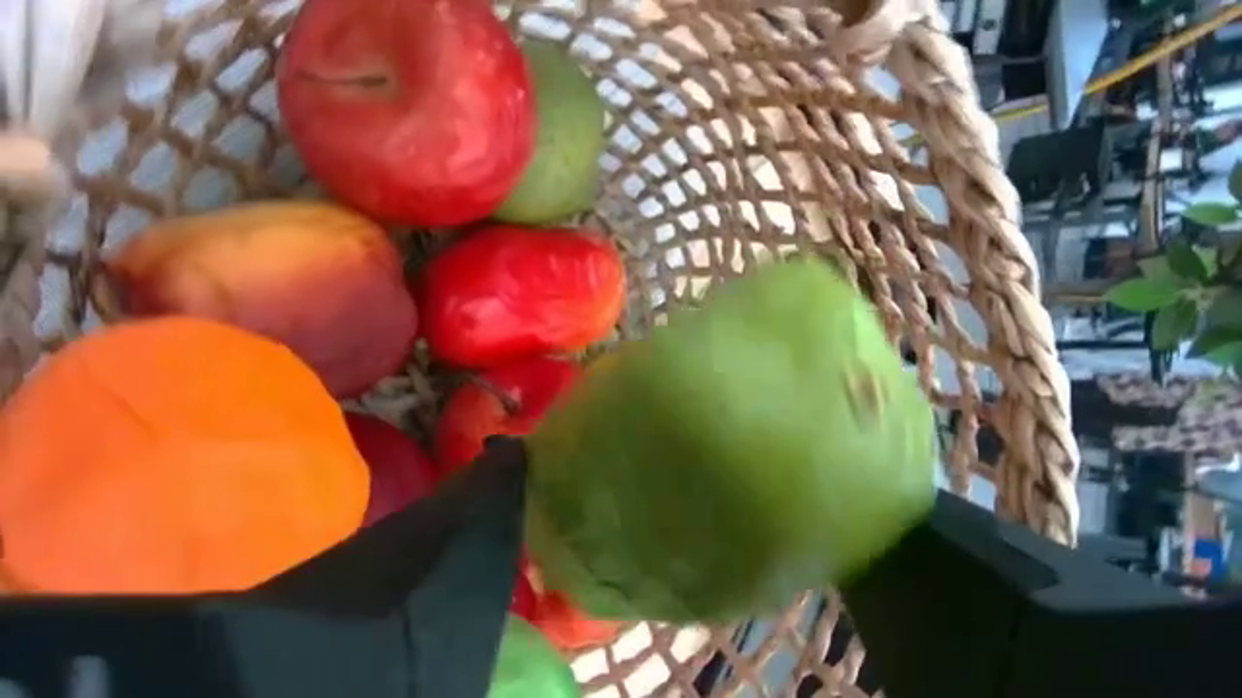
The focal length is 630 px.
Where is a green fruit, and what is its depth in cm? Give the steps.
Pixel: (732, 450)
Opposite edges: (643, 339), (801, 592)
Apparent span = √((801 − 643)² + (592 − 339)²) = 298 px
Real span ≈ 3.8 cm
Depth = focal length × real span / apparent span = 630 × 3.8 / 298 = 8.0 cm
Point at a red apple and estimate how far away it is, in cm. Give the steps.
Pixel: (406, 101)
Opposite edges: (282, 113), (534, 113)
Apparent span = 534 − 282 = 252 px
Real span ≈ 7.1 cm
Depth = focal length × real span / apparent span = 630 × 7.1 / 252 = 17.8 cm
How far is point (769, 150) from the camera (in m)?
0.270
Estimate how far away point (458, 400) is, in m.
0.232
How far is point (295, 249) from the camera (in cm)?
17.2
